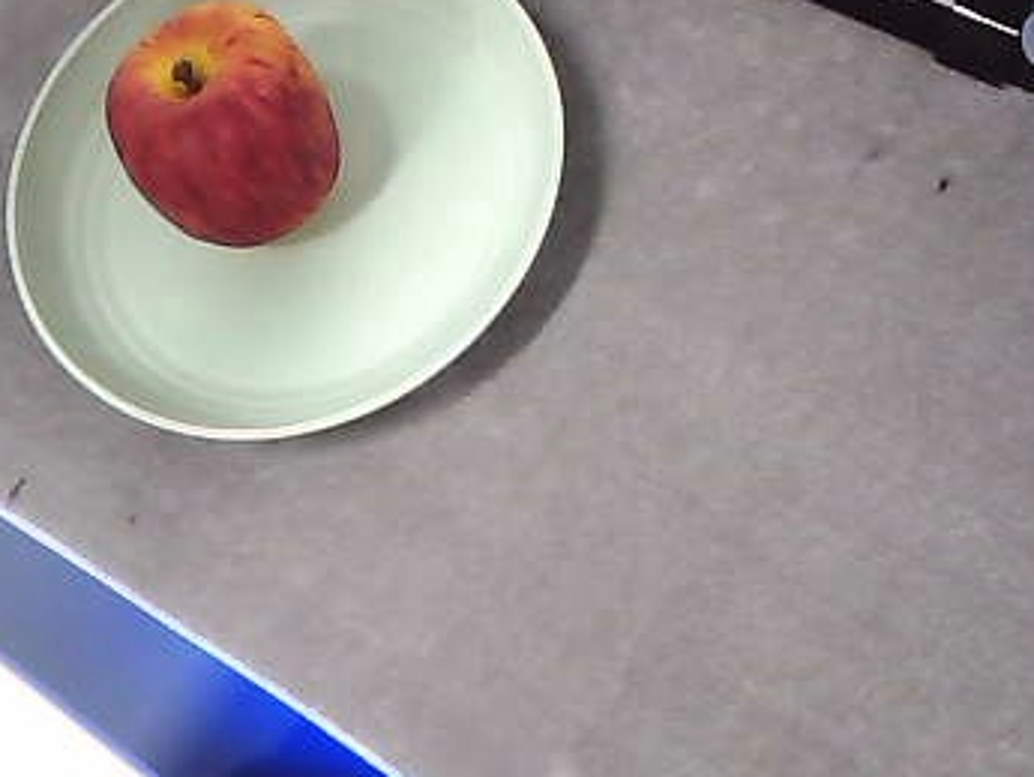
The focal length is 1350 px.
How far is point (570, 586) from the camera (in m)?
0.433
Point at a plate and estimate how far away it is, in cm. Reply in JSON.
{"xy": [301, 331], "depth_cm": 47.2}
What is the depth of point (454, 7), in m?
0.482
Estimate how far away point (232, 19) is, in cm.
43.4
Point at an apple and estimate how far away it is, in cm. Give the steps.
Pixel: (223, 127)
Edges: (141, 188), (312, 66)
Apparent size = √((312 − 141)² + (188 − 66)²) = 210 px
Real size ≈ 6.8 cm
Depth = focal length × real size / apparent size = 1350 × 6.8 / 210 = 43.7 cm
